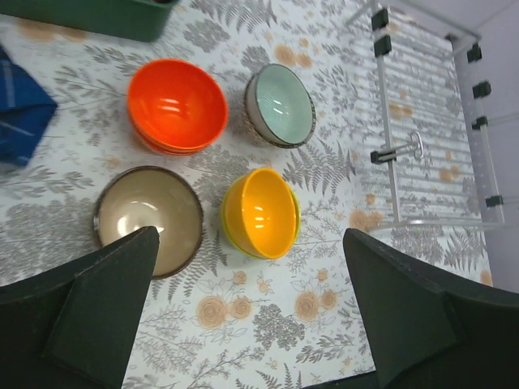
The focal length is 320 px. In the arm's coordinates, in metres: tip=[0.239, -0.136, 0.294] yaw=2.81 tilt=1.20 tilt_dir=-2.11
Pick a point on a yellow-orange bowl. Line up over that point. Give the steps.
Yellow-orange bowl: at (260, 214)
Spot straight below the gripper: (145, 265)
Error right in the picture ≈ 0.139 m
Error up in the picture ≈ 0.071 m
Picture right, in the arm's axes = (cos(yaw), sin(yaw)) = (cos(2.81), sin(2.81)) = (-0.946, 0.326)
Picture up, in the arm's axes = (-sin(yaw), cos(yaw)) = (-0.326, -0.946)
Move = error right × picture right + error up × picture up = 0.139 × (-0.946, 0.326) + 0.071 × (-0.326, -0.946) = (-0.155, -0.022) m
New position = tip + move = (0.239, -0.136) + (-0.155, -0.022) = (0.084, -0.158) m
Length of the move = √((-0.155)² + (-0.022)²) = 0.157 m
Lined up to begin with (within 0.02 m)? 0.157 ≥ 0.02, so no
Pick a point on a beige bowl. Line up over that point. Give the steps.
Beige bowl: at (144, 196)
Spot straight below the gripper: (145, 265)
Error right in the picture ≈ -0.017 m
Error up in the picture ≈ 0.070 m
Picture right, in the arm's axes = (cos(yaw), sin(yaw)) = (cos(2.81), sin(2.81)) = (-0.946, 0.326)
Picture up, in the arm's axes = (-sin(yaw), cos(yaw)) = (-0.326, -0.946)
Move = error right × picture right + error up × picture up = -0.017 × (-0.946, 0.326) + 0.070 × (-0.326, -0.946) = (-0.007, -0.072) m
New position = tip + move = (0.239, -0.136) + (-0.007, -0.072) = (0.232, -0.208) m
Length of the move = √((-0.007)² + (-0.072)²) = 0.072 m
Lined up to begin with (within 0.02 m)? 0.072 ≥ 0.02, so no
